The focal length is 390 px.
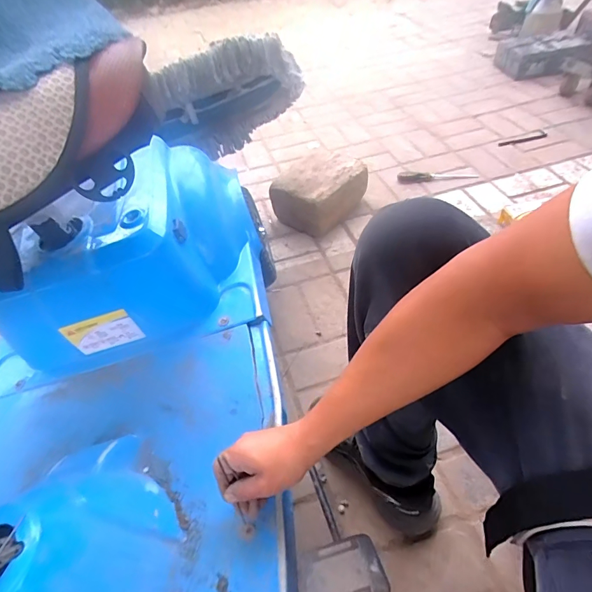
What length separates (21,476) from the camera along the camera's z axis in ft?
1.879

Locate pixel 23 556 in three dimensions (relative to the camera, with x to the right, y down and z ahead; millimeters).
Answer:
(-232, 221, 331)

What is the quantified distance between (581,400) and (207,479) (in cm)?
41.4

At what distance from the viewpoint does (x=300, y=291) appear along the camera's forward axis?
0.982 meters

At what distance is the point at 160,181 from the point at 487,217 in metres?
0.855

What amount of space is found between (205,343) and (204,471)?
192 millimetres

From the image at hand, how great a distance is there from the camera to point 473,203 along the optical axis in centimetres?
109.1

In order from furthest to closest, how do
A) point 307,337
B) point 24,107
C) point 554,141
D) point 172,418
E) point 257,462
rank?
point 554,141 → point 307,337 → point 172,418 → point 257,462 → point 24,107

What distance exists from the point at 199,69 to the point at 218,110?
11.6 centimetres

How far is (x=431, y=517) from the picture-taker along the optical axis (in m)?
0.603

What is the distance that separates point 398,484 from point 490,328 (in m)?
0.350

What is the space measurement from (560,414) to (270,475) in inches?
10.51

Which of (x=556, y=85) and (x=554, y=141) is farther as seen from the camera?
(x=556, y=85)

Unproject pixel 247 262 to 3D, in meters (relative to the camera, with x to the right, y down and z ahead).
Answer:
(-0.088, -0.060, 0.701)

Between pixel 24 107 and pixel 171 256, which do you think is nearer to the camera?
pixel 24 107

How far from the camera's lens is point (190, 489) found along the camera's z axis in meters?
0.491

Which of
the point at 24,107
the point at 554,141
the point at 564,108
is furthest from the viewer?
the point at 564,108

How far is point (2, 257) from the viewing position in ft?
1.150

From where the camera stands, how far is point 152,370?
611 millimetres

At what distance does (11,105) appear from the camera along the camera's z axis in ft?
1.078

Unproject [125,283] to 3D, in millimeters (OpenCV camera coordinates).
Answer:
(-253, -18, 576)

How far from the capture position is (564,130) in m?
1.292

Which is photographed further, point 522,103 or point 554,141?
point 522,103
